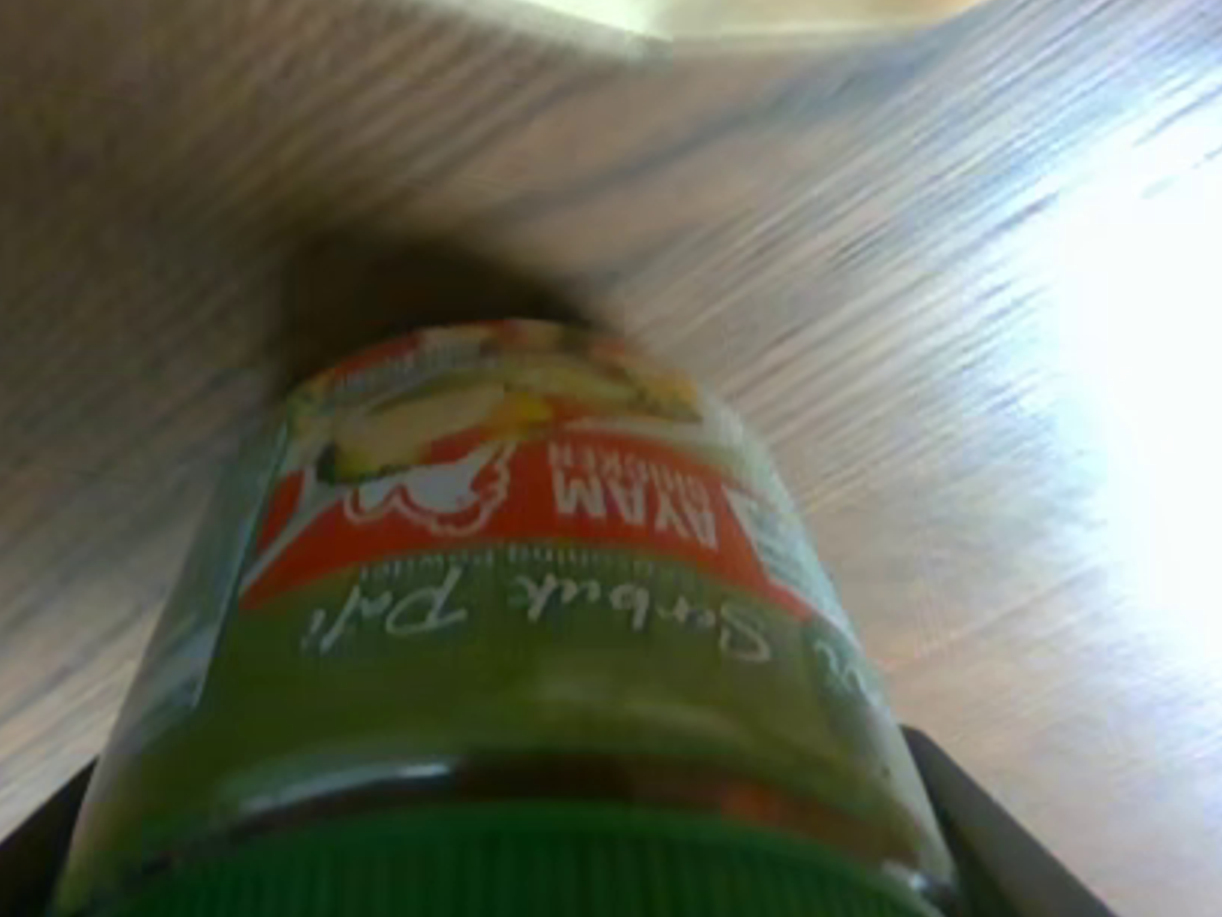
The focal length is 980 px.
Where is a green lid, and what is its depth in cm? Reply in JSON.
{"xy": [511, 885], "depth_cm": 5.2}
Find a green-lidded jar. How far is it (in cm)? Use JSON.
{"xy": [505, 746], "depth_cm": 5.8}
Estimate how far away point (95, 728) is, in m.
0.14
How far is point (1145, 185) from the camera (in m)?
0.11
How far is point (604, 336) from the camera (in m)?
0.12
